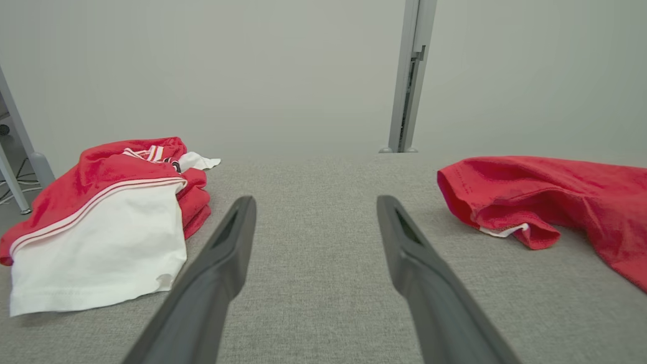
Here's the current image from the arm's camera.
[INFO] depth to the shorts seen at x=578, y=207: 275 millimetres
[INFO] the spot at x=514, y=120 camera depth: 807 millimetres
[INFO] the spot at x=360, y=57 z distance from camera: 706 millimetres
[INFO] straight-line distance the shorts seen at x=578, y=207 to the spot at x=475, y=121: 586 millimetres
